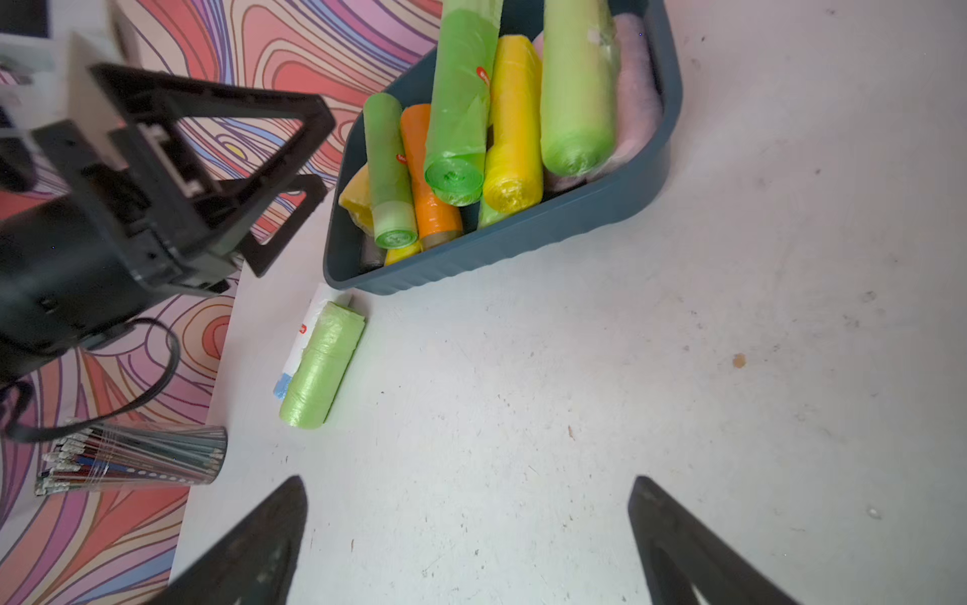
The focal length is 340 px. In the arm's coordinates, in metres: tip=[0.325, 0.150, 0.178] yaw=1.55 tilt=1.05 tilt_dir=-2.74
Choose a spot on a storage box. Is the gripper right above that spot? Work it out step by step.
Storage box: pixel (524, 240)
Spot straight below the gripper: (618, 485)
Error right in the image ≈ -0.033 m
Error up in the image ≈ 0.164 m
Image right, in the arm's axes = (cos(yaw), sin(yaw)) = (cos(1.55), sin(1.55)) = (0.021, 1.000)
Image up, in the arm's axes = (-sin(yaw), cos(yaw)) = (-1.000, 0.021)
Move = error right × image right + error up × image up = -0.033 × (0.021, 1.000) + 0.164 × (-1.000, 0.021) = (-0.165, -0.030) m
New position = tip + move = (0.325, 0.150) + (-0.165, -0.030) = (0.160, 0.120) m
Length of the move = √((-0.165)² + (-0.030)²) = 0.168 m
Lined up (within 0.02 m)? 0.168 ≥ 0.02, so no
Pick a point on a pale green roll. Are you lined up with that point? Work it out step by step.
Pale green roll: pixel (321, 366)
Spot straight below the gripper: (618, 485)
Error right in the image ≈ -0.295 m
Error up in the image ≈ 0.108 m
Image right, in the arm's axes = (cos(yaw), sin(yaw)) = (cos(1.55), sin(1.55)) = (0.021, 1.000)
Image up, in the arm's axes = (-sin(yaw), cos(yaw)) = (-1.000, 0.021)
Move = error right × image right + error up × image up = -0.295 × (0.021, 1.000) + 0.108 × (-1.000, 0.021) = (-0.114, -0.293) m
New position = tip + move = (0.325, 0.150) + (-0.114, -0.293) = (0.211, -0.143) m
Length of the move = √((-0.114)² + (-0.293)²) = 0.314 m
Lined up (within 0.02 m)? 0.314 ≥ 0.02, so no
